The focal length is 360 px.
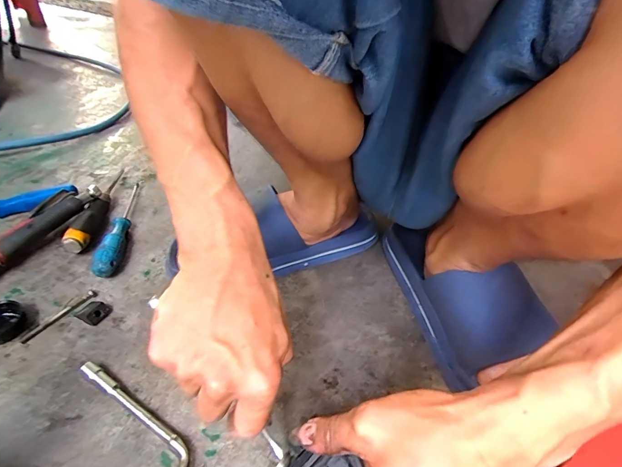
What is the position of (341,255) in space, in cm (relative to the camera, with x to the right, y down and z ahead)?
(4.1, 2.8, 48.5)

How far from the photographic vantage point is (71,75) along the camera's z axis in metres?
0.959

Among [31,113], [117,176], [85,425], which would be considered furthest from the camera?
[31,113]

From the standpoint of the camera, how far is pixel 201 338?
0.749 ft

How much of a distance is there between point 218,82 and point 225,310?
0.474ft

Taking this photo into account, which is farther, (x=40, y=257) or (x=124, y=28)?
(x=40, y=257)

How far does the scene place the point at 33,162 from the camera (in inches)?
23.75

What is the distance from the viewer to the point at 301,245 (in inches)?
17.94

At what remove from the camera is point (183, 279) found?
0.813ft

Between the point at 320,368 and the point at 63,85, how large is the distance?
0.989 m

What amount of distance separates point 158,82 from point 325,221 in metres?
0.231

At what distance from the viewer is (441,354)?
37.3 cm

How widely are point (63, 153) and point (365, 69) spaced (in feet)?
2.206

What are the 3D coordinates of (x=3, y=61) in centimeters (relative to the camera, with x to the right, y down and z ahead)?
(-78.2, -43.6, 87.4)

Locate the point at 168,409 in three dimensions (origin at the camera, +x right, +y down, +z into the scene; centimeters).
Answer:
(-12.6, 15.5, 32.4)

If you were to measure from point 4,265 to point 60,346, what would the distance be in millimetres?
137

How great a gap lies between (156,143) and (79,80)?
92.4 cm

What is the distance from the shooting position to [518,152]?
16.7 centimetres

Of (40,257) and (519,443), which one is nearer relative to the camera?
(519,443)

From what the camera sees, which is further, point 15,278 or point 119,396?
point 15,278

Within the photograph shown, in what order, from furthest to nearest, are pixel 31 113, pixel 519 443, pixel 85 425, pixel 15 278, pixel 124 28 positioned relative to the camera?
pixel 31 113 → pixel 15 278 → pixel 85 425 → pixel 124 28 → pixel 519 443

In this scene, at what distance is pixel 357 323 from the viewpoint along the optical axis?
0.412m

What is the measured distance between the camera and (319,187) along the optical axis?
1.246 feet
